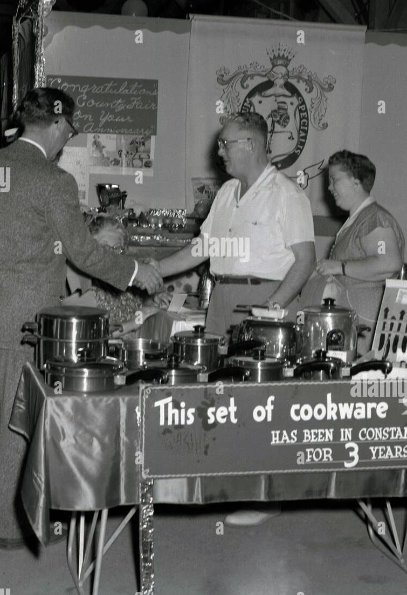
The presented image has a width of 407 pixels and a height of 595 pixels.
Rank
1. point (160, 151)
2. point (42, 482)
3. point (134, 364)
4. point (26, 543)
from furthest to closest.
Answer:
1. point (160, 151)
2. point (26, 543)
3. point (134, 364)
4. point (42, 482)

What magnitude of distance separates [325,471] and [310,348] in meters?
0.49

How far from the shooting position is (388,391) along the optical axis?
2520mm

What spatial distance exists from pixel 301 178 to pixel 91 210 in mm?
1600

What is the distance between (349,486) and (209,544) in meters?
1.13

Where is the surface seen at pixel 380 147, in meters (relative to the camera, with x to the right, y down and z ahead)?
(1.37, -1.16, 6.47)

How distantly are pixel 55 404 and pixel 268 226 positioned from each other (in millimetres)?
1665

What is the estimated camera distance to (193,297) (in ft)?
16.2

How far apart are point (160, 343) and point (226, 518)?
1.21 metres

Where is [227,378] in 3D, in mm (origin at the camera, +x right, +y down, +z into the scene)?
(73, 244, 2538)

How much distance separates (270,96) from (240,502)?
3.41 m

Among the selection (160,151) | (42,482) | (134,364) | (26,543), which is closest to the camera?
(42,482)

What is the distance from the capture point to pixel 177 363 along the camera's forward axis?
2562mm

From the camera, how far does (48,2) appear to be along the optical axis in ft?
17.9

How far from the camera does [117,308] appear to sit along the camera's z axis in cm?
409

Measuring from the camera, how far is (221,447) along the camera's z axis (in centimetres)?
242

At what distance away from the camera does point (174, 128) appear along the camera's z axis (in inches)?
249

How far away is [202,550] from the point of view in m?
3.42

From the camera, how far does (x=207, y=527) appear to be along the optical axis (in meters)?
3.70

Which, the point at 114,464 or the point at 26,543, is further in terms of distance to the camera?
the point at 26,543

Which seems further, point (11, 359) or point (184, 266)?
point (184, 266)

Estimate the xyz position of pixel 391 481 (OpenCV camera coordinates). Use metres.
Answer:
(0.58, 0.56, 2.57)

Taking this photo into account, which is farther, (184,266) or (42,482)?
(184,266)
